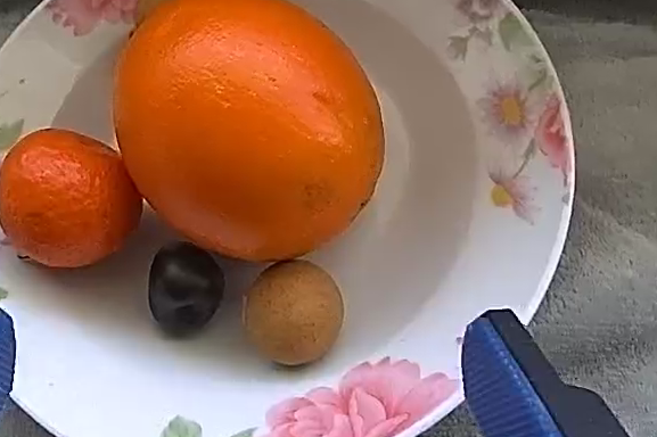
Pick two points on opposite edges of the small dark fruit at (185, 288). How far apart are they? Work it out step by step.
Actual size ~ 2.0 cm
Edge pixels: (148, 288), (223, 288)
Size in pixels = 223 - 148 = 75 px
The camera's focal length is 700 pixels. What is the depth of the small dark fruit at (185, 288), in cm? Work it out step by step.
Depth = focal length * actual size / size in pixels = 700 * 2.0 / 75 = 18.7 cm
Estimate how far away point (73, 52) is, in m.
0.228
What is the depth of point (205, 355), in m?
0.179
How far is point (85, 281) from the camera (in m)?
0.195
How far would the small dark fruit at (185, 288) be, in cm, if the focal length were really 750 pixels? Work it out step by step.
Depth = focal length * actual size / size in pixels = 750 * 2.0 / 75 = 20.0 cm
